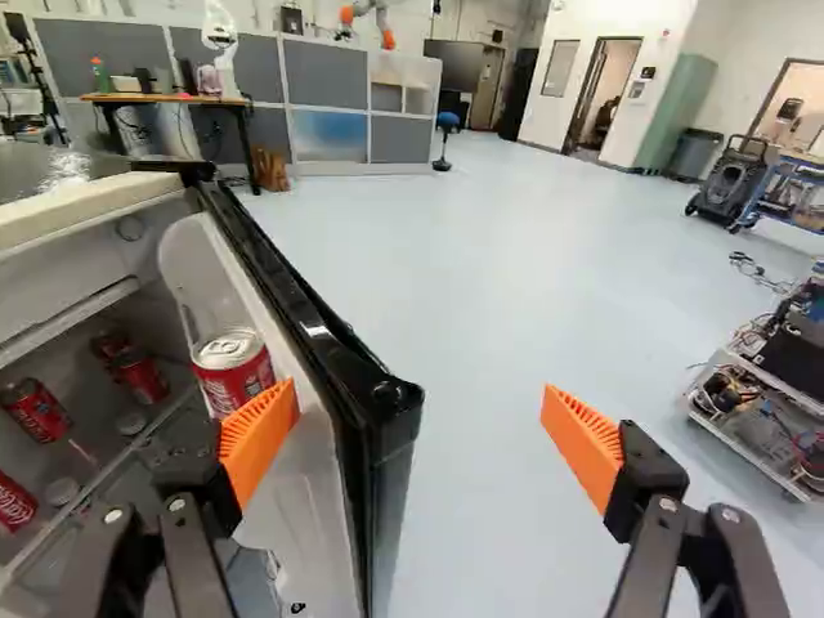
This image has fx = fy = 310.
- Figure out the length of the red can seen at (135,367).
- 106mm.
